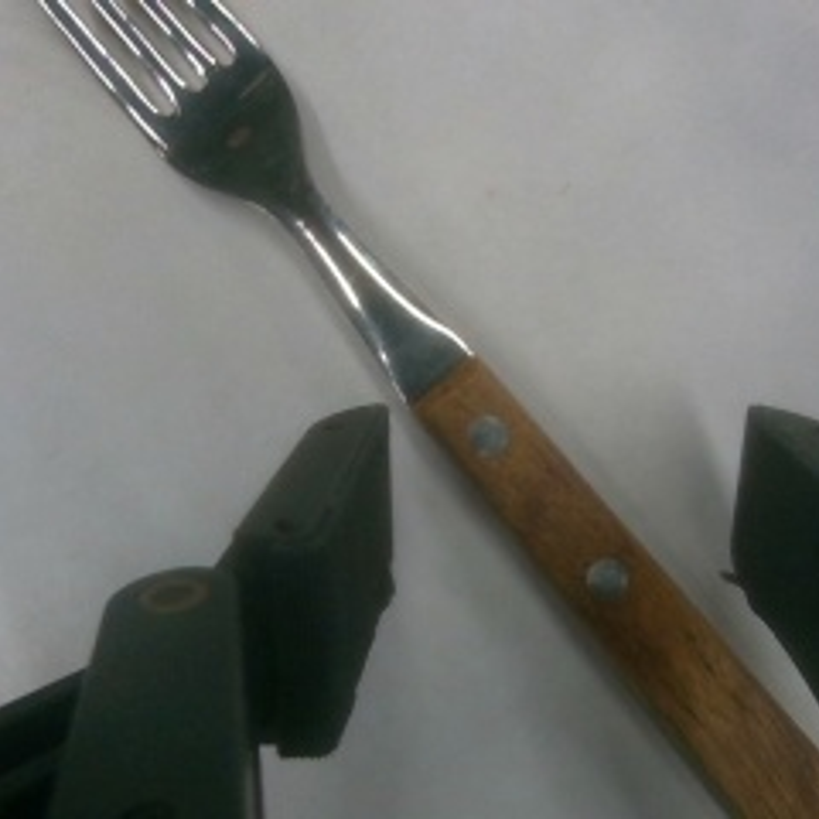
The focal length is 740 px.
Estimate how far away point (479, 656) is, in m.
0.120
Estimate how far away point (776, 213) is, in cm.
12.1
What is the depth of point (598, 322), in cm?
12.1
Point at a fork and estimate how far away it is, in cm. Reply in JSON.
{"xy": [182, 66], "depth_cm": 12.4}
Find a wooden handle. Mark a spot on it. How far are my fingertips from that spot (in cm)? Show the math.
Where the fingertips would meet: at (555, 452), depth ≈ 11.2 cm
Wooden handle: at (766, 772), depth ≈ 10.6 cm
Ahead = object depth − fingertip depth = 10.6 − 11.2 = -0.6 cm
Right of the fingertips ≈ 3.0 cm
Down from the fingertips ≈ 4.6 cm
Straight-line distance = √(ahead² + right² + down²) = √((-0.6)² + 3.0² + 4.6²) = 5.5 cm
